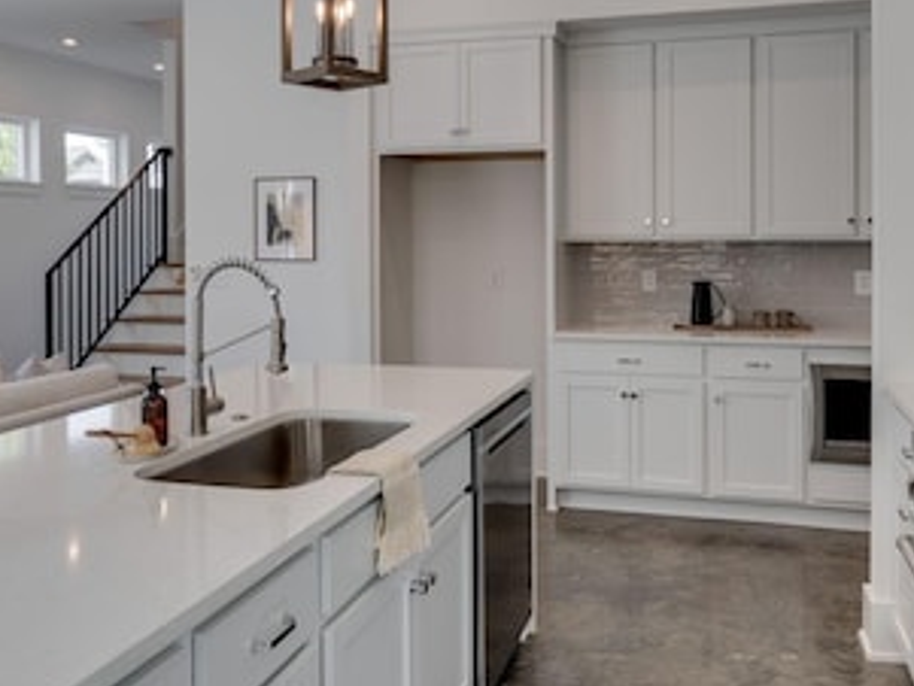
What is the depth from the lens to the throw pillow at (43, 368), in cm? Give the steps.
Edges: (10, 373), (67, 362)
Actual size across the line of sight ≈ 25.2 cm
Apparent size = √((67 - 10)² + (373 - 362)²) = 58 px
Focal length ≈ 920 px
Depth = focal length · actual size / apparent size = 920 · 25.2 / 58 = 399.7 cm
